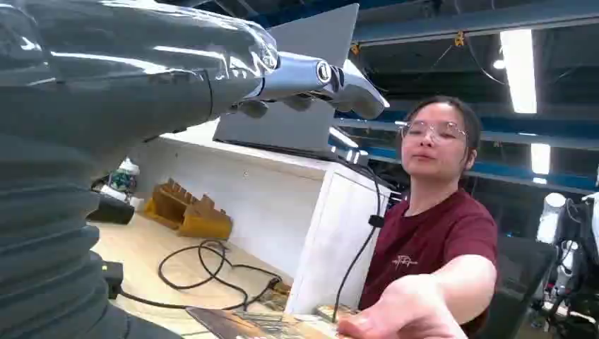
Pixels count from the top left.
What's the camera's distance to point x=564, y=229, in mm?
1579 mm
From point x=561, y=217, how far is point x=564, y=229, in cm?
6.4 cm
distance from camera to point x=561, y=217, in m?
1.586 m
